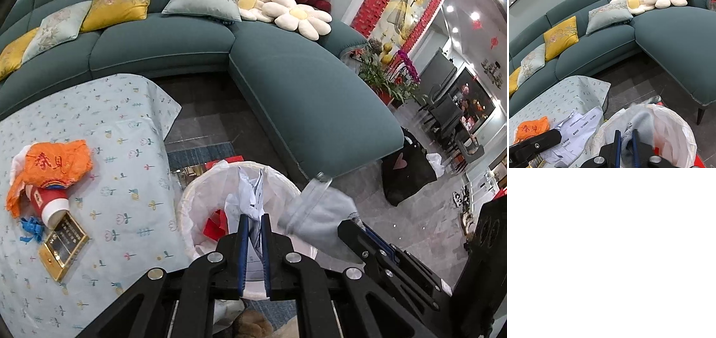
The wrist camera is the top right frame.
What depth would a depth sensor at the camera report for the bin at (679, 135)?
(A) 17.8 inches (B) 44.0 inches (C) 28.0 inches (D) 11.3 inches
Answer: D
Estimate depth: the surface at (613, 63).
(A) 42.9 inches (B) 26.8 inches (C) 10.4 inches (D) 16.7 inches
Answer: A
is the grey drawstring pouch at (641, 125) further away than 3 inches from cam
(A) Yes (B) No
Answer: A
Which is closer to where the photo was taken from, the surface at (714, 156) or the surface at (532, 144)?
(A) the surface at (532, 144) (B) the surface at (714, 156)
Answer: A
